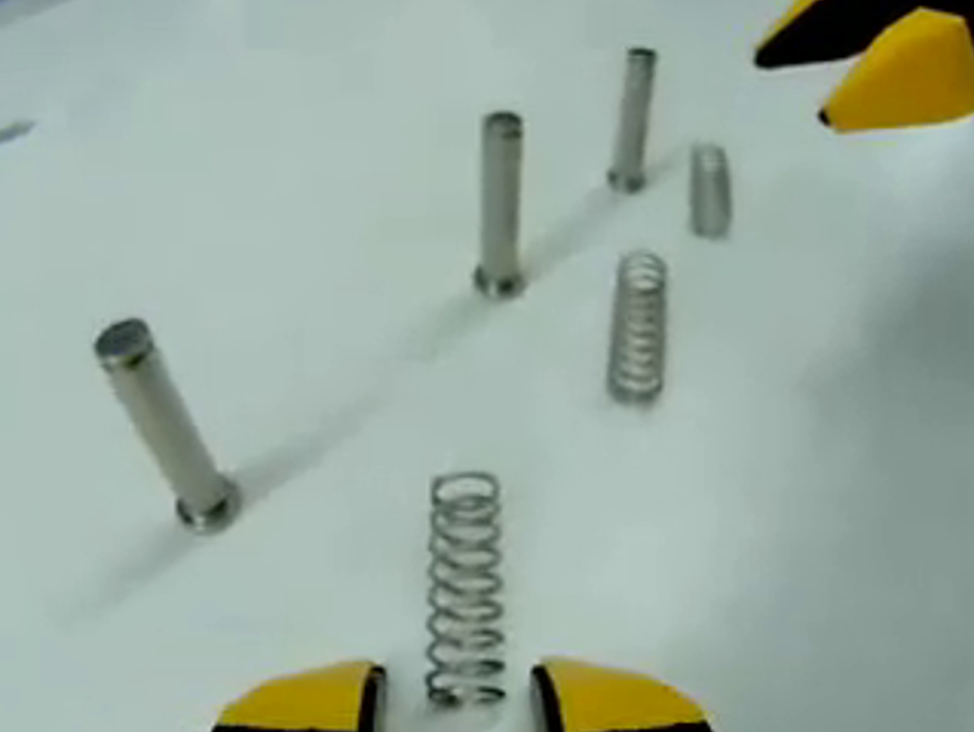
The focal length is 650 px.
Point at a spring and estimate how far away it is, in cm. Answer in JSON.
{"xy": [467, 580], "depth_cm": 13.7}
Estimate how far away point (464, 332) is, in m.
0.193
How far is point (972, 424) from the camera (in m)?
0.157
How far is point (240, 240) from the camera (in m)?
0.233
